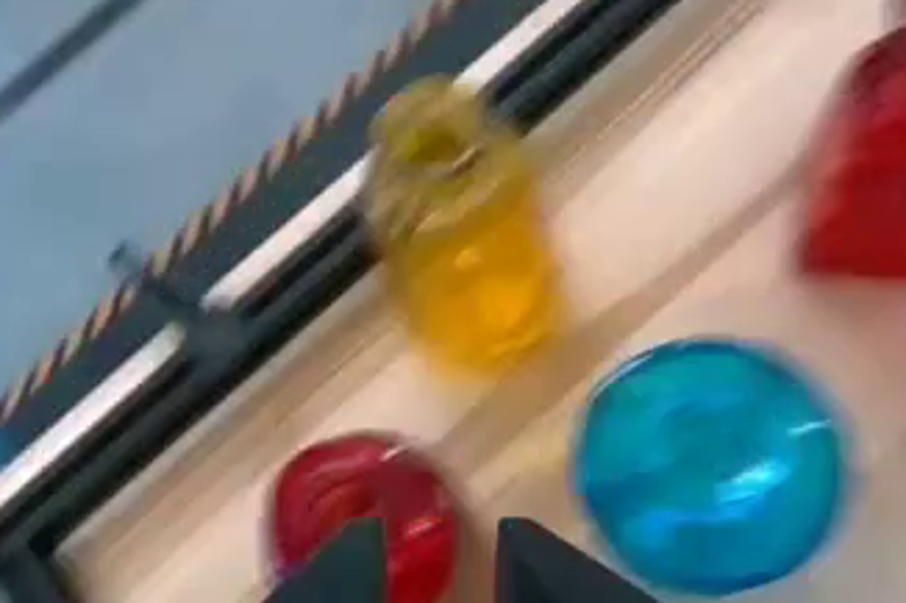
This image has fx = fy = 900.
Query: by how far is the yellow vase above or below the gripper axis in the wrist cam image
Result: 2 cm up.
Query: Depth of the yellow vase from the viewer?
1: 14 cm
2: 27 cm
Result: 2
